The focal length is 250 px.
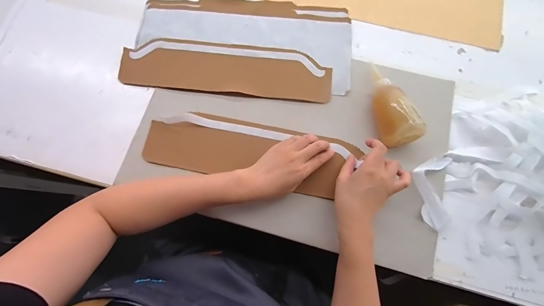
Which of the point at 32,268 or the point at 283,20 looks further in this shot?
the point at 283,20

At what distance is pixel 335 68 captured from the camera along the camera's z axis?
1.632 ft

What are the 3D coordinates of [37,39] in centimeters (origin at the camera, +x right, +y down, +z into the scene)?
(-47.0, -22.7, 51.0)

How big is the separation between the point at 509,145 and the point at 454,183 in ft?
0.357

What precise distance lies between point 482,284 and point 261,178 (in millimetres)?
387

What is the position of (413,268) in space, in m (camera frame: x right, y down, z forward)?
(0.231, 0.189, 0.414)

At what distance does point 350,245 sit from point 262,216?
14.8 centimetres

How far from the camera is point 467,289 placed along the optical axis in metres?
0.397

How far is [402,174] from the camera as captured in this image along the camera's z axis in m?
0.400

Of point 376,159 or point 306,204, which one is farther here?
point 306,204

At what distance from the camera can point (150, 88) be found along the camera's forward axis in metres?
0.493

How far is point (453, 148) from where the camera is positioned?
461mm

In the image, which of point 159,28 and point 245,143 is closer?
point 245,143

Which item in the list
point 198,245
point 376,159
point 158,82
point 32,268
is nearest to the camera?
point 32,268

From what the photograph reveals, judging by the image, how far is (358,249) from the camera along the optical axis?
35.9 cm

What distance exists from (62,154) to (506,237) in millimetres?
777

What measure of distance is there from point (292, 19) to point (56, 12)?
0.493 m

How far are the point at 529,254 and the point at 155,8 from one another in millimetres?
820

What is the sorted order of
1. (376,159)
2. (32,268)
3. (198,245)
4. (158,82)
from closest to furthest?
(32,268), (376,159), (158,82), (198,245)

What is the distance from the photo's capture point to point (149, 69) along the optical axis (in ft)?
1.634

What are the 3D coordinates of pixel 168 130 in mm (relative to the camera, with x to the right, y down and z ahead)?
(-189, -42, 465)

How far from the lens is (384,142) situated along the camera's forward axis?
437 millimetres

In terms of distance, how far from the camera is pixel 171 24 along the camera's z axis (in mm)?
522
